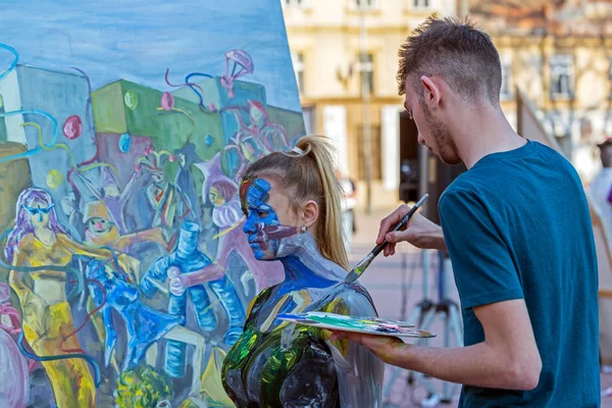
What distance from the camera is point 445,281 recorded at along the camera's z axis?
554 centimetres

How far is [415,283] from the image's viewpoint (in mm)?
10523

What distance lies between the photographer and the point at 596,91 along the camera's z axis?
27609 mm

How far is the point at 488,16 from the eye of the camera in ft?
88.9

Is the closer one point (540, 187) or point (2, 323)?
point (540, 187)

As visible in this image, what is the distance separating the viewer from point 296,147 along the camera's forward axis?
218cm

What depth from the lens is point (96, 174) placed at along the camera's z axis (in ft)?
7.57

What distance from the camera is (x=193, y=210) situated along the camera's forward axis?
2.47m

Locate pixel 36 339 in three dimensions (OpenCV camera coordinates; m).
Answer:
(-0.70, 0.35, 2.18)

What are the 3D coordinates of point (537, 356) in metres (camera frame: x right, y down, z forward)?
(0.37, 0.25, 1.36)

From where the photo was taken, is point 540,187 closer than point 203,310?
Yes

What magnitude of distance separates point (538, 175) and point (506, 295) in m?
0.26

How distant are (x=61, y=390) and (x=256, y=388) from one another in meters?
0.60

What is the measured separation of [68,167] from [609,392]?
4.42 metres

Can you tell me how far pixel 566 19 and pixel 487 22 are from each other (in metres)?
2.71

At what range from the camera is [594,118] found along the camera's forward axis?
27406mm

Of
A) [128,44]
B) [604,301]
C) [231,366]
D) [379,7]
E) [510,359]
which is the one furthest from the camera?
[379,7]

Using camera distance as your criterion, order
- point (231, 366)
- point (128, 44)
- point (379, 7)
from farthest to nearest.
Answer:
point (379, 7), point (128, 44), point (231, 366)

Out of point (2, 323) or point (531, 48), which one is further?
point (531, 48)

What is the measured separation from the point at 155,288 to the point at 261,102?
0.67m

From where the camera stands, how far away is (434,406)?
5.39 m

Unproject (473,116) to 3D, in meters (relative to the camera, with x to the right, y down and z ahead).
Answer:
(0.30, -0.16, 1.52)

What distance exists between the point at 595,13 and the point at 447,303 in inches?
978
